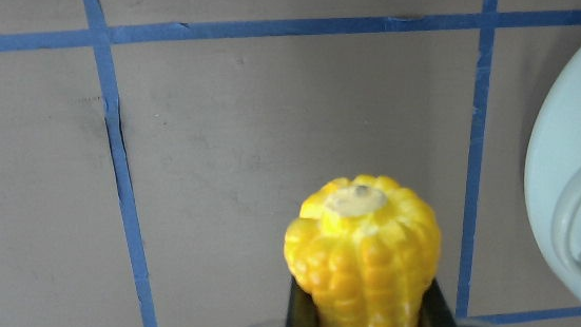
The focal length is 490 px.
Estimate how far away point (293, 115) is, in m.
0.320
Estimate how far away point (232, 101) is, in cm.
31.3
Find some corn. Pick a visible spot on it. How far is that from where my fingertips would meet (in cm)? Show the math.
Where the fingertips would meet: at (361, 299), depth: about 16.0 cm
Corn: at (361, 248), depth: about 12.6 cm
Forward = object depth - fingertip depth = 12.6 - 16.0 = -3.4 cm
Right of the fingertips: about -0.3 cm
Down from the fingertips: about -2.6 cm
Straight-line distance = sqrt(forward^2 + right^2 + down^2) = sqrt((-3.4)^2 + (-0.3)^2 + (-2.6)^2) = 4.3 cm
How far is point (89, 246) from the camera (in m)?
0.339
